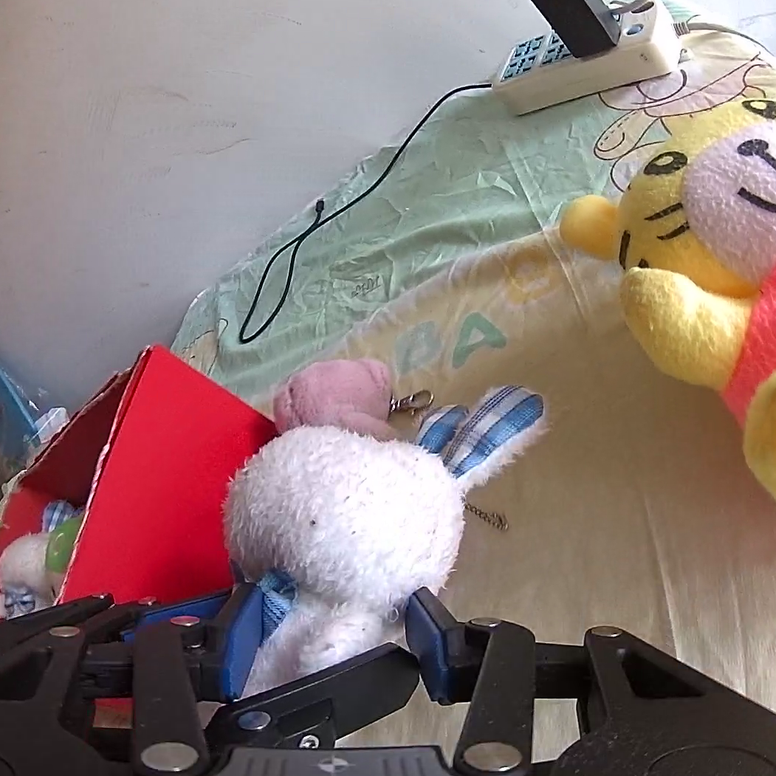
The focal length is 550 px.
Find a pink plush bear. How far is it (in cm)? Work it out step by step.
Position in the image: (349, 395)
Endpoints: (274, 399), (390, 399)
Span in the image = 390 − 274 = 116 px
Physical span ≈ 6.5 cm
Distance = focal length × physical span / span in the image = 550 × 6.5 / 116 = 30.8 cm
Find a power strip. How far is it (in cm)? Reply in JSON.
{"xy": [538, 75], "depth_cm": 33.1}
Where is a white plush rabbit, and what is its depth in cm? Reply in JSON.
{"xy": [341, 521], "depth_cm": 13.0}
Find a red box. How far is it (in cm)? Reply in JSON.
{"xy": [152, 452], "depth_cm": 27.7}
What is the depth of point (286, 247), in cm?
58.9
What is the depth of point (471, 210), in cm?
36.6
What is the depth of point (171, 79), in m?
0.493
